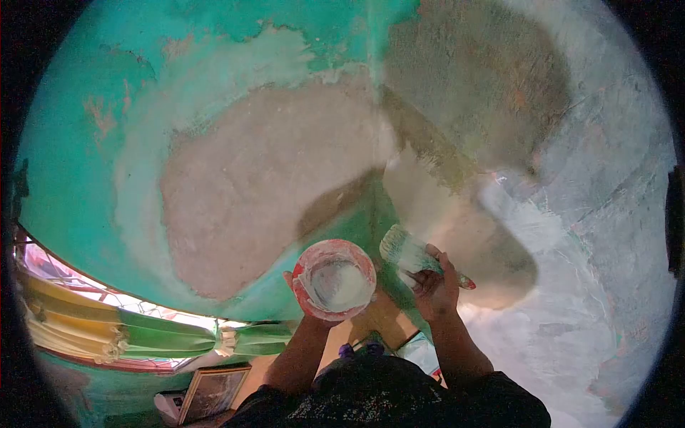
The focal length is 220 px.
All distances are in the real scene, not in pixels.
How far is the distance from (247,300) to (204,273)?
0.32 m

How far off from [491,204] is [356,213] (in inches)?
21.19

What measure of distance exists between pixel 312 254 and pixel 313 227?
31.4cm

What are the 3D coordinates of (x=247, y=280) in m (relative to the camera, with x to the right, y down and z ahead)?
(-0.329, 0.192, 0.650)

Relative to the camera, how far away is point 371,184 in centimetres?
71.9

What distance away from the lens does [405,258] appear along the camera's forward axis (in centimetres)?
34.0

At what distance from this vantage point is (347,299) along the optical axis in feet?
1.27

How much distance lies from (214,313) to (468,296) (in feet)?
3.03

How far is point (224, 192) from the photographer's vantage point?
36.9cm

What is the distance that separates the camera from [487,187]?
340mm

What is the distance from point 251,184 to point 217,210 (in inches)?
3.41

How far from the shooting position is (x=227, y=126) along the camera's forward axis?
291mm

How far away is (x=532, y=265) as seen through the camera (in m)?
0.31

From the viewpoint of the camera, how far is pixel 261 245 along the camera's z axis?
577 millimetres

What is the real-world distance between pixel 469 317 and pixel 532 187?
0.62 metres

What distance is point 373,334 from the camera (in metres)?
1.62

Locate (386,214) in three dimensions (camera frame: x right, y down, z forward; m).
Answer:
(0.149, -0.030, 0.840)

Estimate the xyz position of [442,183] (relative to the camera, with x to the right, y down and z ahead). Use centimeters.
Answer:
(20.8, -8.6, 44.6)
